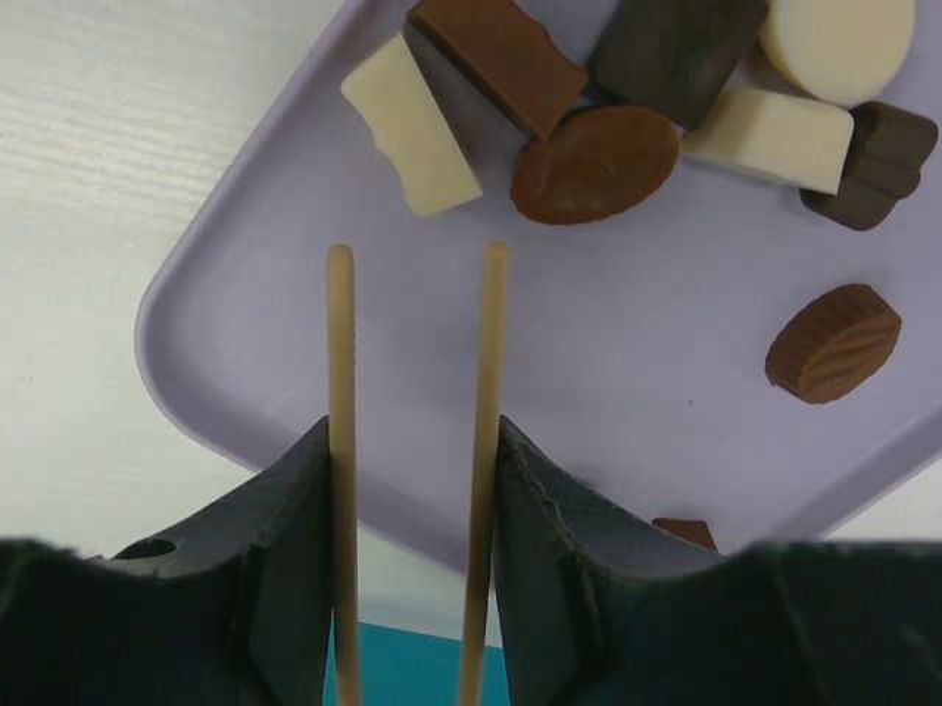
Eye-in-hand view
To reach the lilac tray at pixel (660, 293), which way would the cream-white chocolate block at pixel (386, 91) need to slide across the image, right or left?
Right
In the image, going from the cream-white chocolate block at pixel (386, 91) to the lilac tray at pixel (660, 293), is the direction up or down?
Down
